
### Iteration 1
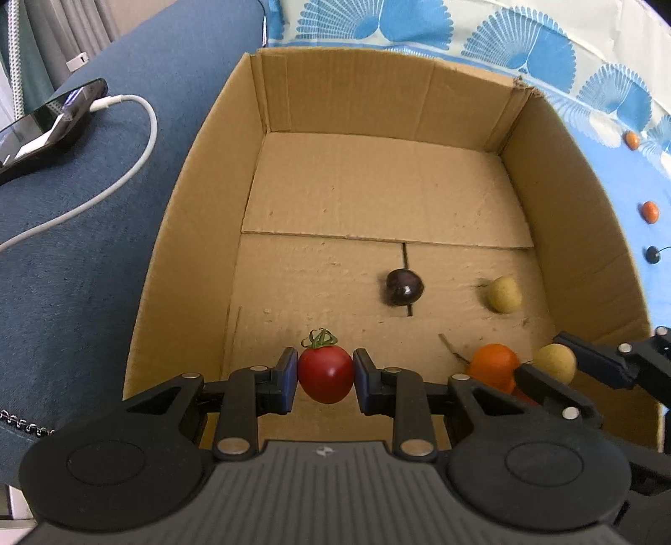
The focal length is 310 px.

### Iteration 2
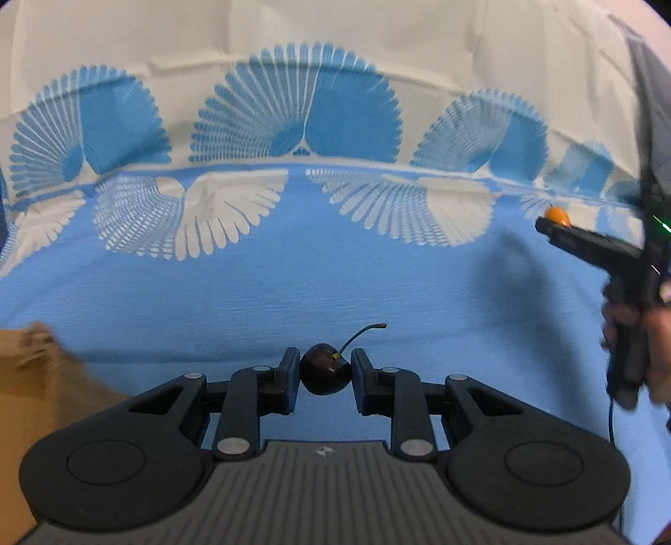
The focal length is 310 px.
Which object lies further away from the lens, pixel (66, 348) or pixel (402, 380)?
pixel (66, 348)

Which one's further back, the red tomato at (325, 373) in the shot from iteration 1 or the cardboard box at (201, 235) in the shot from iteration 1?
the cardboard box

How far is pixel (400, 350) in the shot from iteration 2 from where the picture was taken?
0.259 metres

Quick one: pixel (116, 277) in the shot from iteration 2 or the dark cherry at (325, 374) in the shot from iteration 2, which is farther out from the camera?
pixel (116, 277) in the shot from iteration 2

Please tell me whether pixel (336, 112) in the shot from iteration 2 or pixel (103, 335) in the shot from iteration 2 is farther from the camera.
pixel (336, 112) in the shot from iteration 2

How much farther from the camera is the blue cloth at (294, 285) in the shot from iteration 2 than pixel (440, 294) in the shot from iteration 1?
0.052 metres

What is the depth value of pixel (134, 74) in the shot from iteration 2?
0.248 metres

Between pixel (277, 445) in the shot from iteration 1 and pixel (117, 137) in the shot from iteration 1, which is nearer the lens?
pixel (277, 445) in the shot from iteration 1

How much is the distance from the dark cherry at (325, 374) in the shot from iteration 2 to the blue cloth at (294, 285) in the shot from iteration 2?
0.160 metres

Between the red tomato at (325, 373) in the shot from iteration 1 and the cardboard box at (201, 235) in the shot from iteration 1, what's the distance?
0.110 metres

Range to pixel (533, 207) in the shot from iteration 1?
0.247 metres

